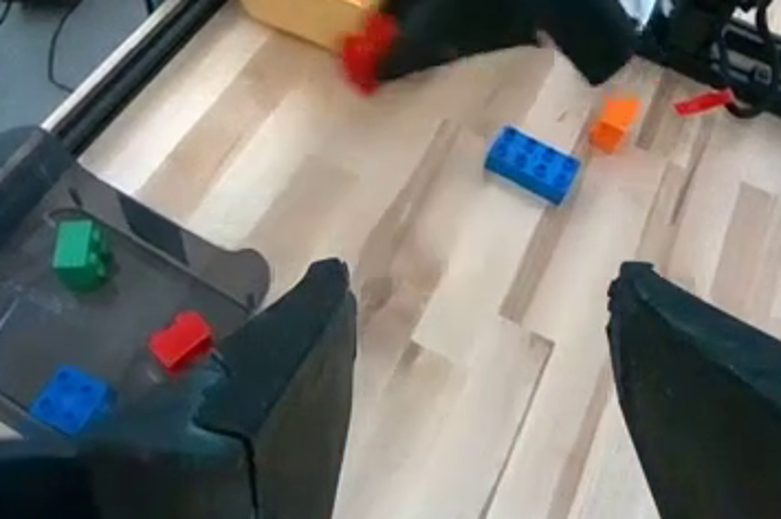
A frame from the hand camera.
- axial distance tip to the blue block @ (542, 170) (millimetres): 398
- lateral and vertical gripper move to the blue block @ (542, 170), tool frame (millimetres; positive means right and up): [+78, -125]
